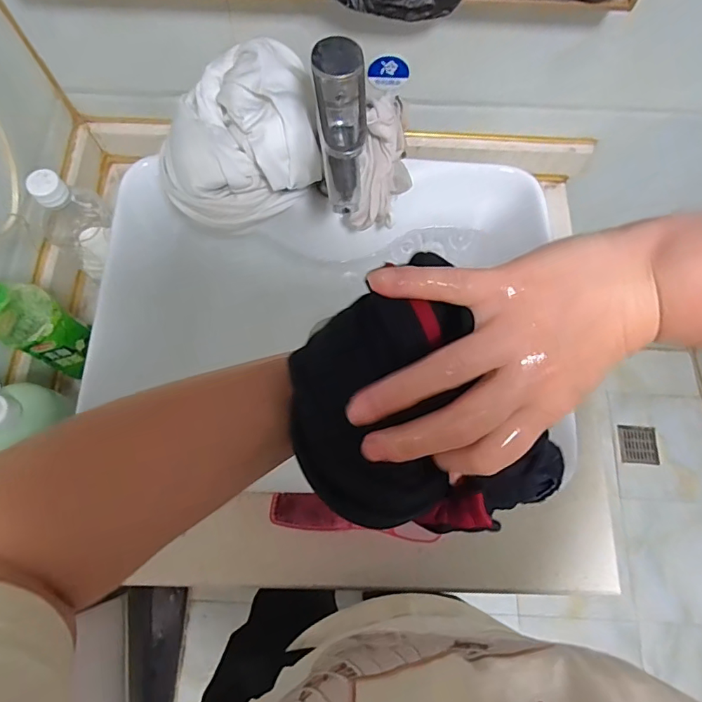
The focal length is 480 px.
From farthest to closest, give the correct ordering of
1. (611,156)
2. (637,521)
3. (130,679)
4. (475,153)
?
(637,521) > (130,679) > (611,156) > (475,153)

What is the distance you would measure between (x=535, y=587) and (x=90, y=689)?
2.940 feet

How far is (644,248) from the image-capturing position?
0.682ft

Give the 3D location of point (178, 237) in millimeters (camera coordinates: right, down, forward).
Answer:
(-193, -127, 535)

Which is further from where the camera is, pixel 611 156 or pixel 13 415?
pixel 611 156

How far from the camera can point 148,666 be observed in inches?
43.35

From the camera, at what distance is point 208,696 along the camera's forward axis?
57.7 cm

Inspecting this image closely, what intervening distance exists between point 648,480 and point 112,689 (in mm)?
1410

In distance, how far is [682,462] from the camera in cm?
133.9

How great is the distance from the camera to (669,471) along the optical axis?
133.6 centimetres

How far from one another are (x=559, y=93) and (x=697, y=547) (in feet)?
4.215

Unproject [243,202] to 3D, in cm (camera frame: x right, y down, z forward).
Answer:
(-11.3, -15.5, 49.9)

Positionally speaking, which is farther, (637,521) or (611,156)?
(637,521)

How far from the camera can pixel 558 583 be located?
54.7 cm

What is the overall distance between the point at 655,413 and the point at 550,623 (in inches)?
25.49

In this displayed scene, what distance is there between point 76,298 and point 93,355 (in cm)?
18.5

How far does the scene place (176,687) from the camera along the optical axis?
1.102 metres

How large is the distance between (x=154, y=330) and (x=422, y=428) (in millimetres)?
397

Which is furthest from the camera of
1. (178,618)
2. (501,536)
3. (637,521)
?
(637,521)

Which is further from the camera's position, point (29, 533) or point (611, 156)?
point (611, 156)

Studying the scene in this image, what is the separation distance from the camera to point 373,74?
0.563 metres

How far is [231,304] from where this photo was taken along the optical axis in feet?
1.883

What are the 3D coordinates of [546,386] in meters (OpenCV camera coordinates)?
(0.084, 0.015, 0.204)
